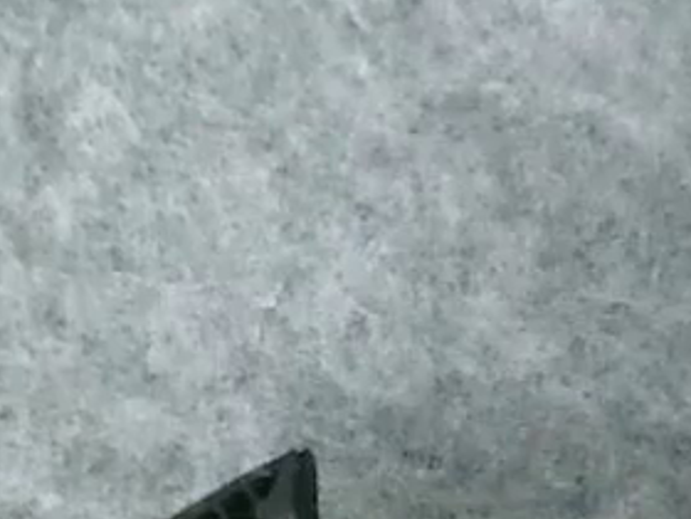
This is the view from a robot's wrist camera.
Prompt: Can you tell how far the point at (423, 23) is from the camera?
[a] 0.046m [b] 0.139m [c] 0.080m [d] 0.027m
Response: b

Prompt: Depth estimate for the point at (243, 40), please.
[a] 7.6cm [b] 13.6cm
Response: b

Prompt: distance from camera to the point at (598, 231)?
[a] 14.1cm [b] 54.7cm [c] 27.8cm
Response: a

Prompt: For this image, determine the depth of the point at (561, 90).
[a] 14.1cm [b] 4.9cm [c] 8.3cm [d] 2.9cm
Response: a

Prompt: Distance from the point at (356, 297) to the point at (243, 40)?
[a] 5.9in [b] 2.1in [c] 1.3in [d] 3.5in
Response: c

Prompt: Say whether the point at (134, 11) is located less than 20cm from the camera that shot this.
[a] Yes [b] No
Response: a

